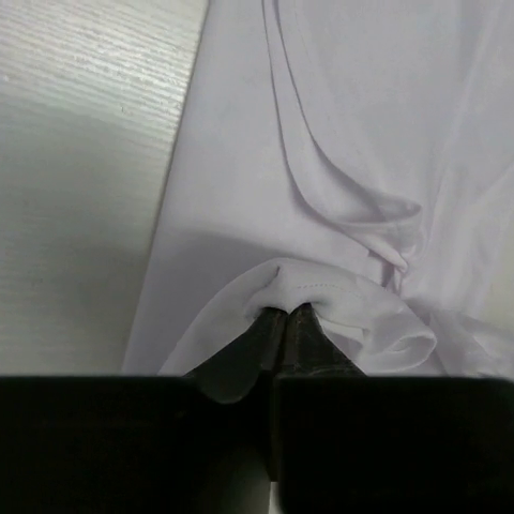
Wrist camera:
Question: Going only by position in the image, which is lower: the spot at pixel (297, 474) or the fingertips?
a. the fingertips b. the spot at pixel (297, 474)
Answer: b. the spot at pixel (297, 474)

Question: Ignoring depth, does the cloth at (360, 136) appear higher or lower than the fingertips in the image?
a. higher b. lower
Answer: a. higher

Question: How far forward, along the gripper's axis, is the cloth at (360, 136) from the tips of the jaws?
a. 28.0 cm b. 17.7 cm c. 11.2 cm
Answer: c. 11.2 cm

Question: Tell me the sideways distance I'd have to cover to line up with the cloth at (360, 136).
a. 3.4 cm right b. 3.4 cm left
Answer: a. 3.4 cm right

